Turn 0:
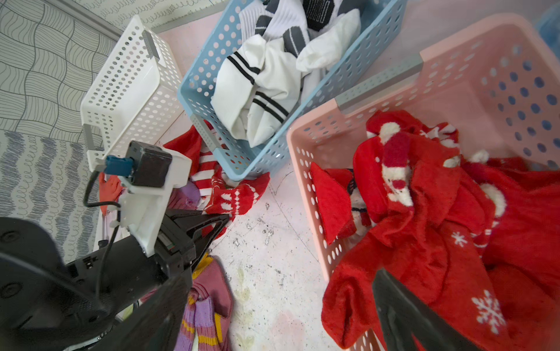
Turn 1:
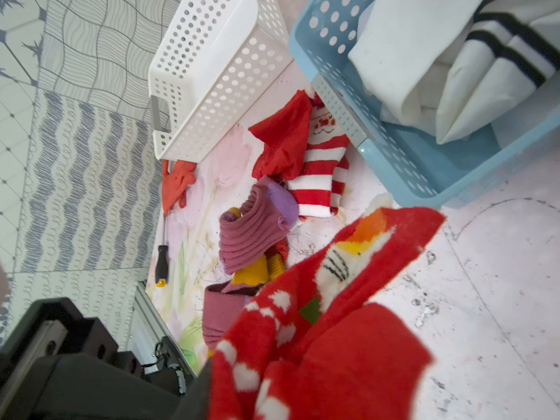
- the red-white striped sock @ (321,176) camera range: 286mm.
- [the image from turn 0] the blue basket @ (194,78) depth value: 333mm.
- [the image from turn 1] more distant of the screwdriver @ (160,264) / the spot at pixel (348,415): The screwdriver @ (160,264).
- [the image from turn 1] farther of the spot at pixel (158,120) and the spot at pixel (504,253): The spot at pixel (158,120).
